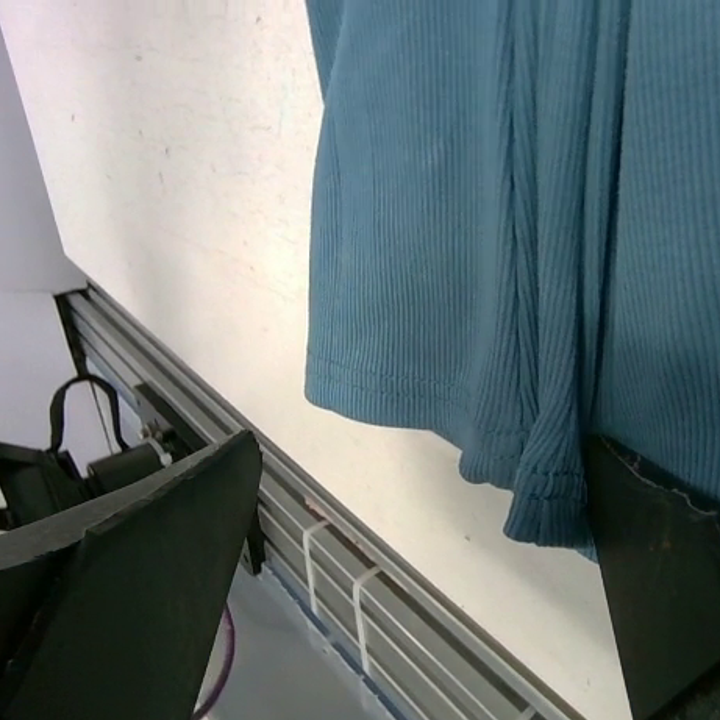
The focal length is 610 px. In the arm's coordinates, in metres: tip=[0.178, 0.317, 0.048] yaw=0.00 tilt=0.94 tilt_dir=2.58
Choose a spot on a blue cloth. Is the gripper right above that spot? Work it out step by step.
Blue cloth: pixel (597, 214)
Where the gripper would land: (463, 434)
Error right in the image ~ 0.028 m
Error up in the image ~ 0.058 m
Image right, in the arm's axes = (cos(yaw), sin(yaw)) = (cos(0.00), sin(0.00)) = (1.000, 0.000)
Image up, in the arm's axes = (-sin(yaw), cos(yaw)) = (0.000, 1.000)
Move = error right * image right + error up * image up = 0.028 * (1.000, 0.000) + 0.058 * (0.000, 1.000) = (0.028, 0.058) m
Target = tip + move = (0.178, 0.317) + (0.028, 0.058) = (0.206, 0.375) m
Length of the move = sqrt(0.028**2 + 0.058**2) = 0.064 m
Lined up (within 0.02 m)? 0.064 >= 0.02, so no
